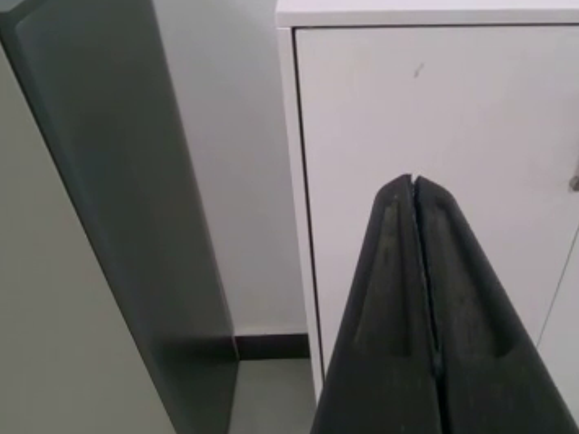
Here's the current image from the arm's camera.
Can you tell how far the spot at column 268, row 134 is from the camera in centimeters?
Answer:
66.7 cm.
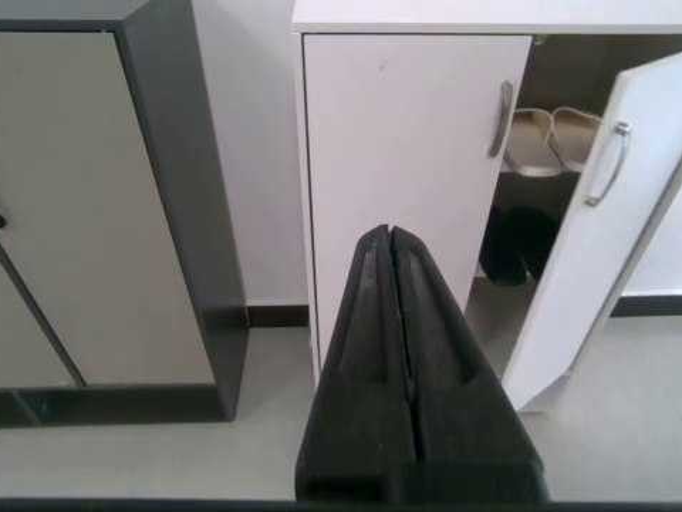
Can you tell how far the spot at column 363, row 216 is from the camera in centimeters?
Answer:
57.0 cm.
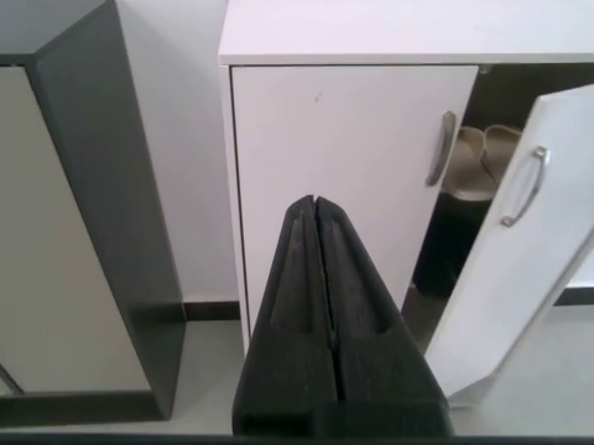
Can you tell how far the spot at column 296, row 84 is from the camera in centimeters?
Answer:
35.4 cm.
